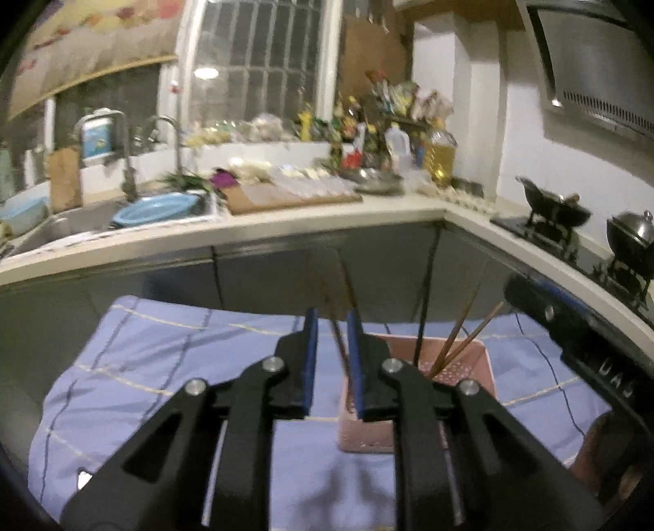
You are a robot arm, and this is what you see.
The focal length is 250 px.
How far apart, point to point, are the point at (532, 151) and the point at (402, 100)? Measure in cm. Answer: 69 centimetres
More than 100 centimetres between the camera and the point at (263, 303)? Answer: no
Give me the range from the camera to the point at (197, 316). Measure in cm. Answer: 39 centimetres
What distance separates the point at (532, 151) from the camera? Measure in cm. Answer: 84 centimetres
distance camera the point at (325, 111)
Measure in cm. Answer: 108 centimetres
